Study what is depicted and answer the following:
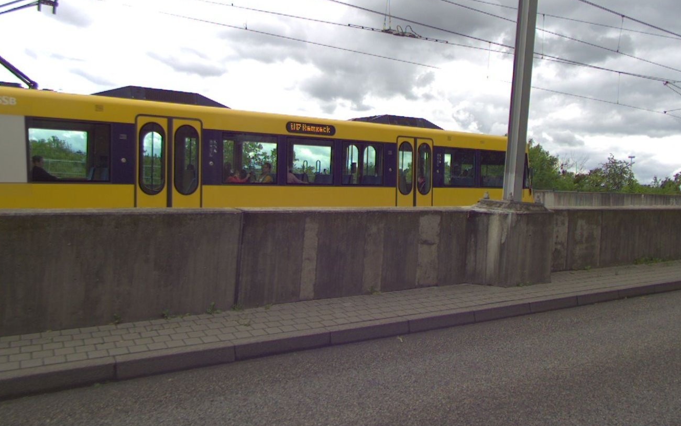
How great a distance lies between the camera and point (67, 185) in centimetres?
977

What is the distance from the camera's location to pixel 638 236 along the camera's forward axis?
10.4 m

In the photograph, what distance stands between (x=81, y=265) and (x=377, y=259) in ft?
11.6

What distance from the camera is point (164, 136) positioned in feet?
35.5

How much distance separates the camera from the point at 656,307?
707cm

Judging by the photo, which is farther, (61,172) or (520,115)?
(61,172)

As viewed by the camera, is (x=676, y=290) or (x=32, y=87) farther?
(x=32, y=87)

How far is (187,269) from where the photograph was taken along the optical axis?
5348 mm

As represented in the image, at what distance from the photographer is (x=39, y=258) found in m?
4.57

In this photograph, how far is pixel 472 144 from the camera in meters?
16.7

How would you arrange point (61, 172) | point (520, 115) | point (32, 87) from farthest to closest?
point (61, 172) → point (32, 87) → point (520, 115)

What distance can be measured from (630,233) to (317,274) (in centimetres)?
710

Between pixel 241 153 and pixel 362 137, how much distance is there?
3650 mm

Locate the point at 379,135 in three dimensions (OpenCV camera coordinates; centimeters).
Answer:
(106, -206, 1435)

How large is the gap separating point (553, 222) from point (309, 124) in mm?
6467

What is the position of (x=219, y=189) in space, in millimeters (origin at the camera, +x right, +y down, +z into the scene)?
(-2773, -518, 11631)

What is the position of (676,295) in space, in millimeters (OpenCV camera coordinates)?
(4978, 1174, 7962)

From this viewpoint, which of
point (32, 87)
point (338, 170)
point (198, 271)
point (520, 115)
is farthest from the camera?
point (338, 170)

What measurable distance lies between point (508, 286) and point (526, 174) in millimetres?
12177

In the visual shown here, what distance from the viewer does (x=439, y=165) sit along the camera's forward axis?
16.3 m

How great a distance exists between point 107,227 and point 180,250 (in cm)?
76

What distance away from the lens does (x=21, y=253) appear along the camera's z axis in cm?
449

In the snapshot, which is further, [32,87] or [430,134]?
[430,134]
